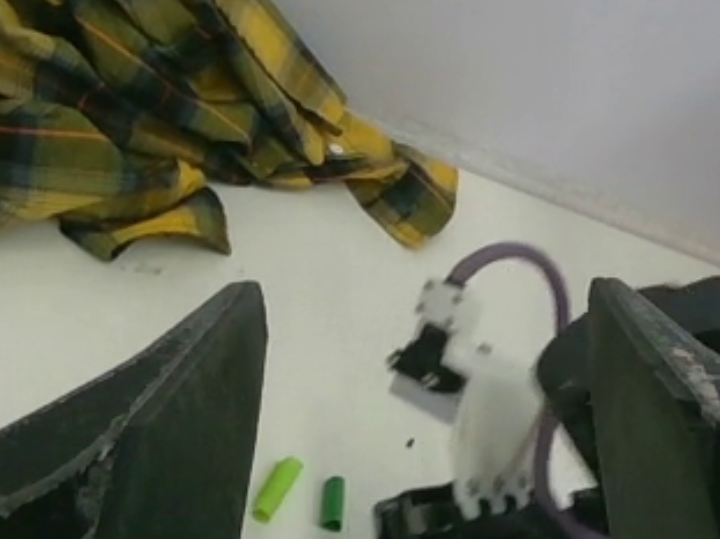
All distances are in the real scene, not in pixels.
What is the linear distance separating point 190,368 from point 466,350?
24.7 centimetres

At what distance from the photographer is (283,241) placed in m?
0.679

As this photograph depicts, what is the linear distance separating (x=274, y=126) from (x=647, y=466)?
0.611 metres

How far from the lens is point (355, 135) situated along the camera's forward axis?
31.07 inches

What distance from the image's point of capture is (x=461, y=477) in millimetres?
339

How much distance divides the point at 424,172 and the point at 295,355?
0.806 ft

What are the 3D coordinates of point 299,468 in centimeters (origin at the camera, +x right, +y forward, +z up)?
(-3.3, 53.5, -11.3)

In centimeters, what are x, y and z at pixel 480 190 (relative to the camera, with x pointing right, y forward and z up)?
(11.6, 85.7, 7.6)

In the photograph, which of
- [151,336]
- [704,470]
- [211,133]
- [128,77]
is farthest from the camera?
[211,133]

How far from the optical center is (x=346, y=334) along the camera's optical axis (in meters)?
0.638

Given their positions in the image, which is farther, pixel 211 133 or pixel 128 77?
pixel 211 133

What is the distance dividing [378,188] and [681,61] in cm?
31.1

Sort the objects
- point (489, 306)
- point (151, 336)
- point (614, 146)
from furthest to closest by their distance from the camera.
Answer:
point (614, 146), point (489, 306), point (151, 336)

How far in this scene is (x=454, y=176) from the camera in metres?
0.822

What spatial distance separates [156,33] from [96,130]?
9.7 centimetres

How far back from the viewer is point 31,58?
0.571 m

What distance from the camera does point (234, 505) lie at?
0.427ft

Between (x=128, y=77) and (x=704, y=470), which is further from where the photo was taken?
(x=128, y=77)

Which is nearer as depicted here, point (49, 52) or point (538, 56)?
point (49, 52)

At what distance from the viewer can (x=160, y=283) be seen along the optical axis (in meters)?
0.598

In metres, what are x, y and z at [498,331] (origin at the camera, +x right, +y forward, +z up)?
(0.110, 0.714, -0.048)

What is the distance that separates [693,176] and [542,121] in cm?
17.8

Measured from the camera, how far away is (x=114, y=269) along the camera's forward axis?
589 millimetres
